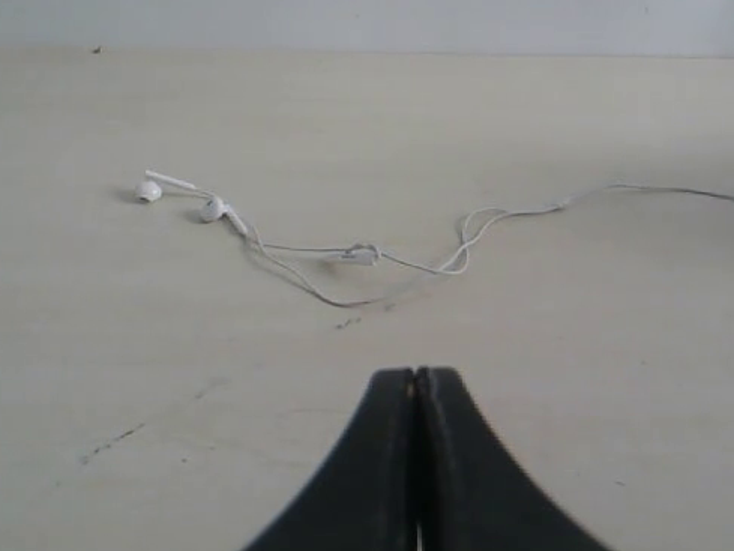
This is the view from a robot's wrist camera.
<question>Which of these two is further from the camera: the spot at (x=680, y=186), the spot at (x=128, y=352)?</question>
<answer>Looks like the spot at (x=680, y=186).</answer>
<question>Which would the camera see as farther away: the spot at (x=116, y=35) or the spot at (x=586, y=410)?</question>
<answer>I think the spot at (x=116, y=35).</answer>
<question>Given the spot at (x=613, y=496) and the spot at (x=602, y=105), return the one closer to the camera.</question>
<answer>It's the spot at (x=613, y=496).</answer>
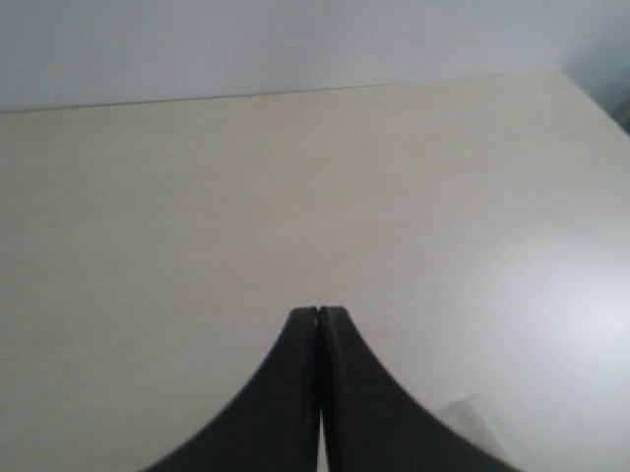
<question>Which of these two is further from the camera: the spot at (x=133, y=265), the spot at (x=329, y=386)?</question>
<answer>Looks like the spot at (x=133, y=265).</answer>
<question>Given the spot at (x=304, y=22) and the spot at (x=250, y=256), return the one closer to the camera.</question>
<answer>It's the spot at (x=250, y=256).</answer>
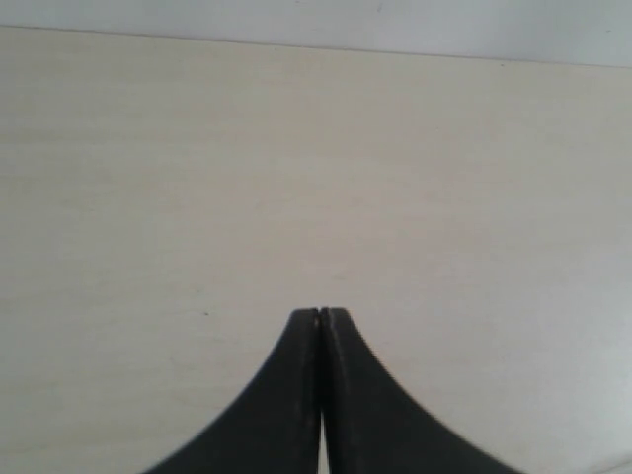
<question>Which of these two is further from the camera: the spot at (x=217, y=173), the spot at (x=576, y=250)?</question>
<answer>Looks like the spot at (x=576, y=250).</answer>
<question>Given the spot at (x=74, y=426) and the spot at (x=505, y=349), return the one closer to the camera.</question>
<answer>It's the spot at (x=74, y=426).</answer>
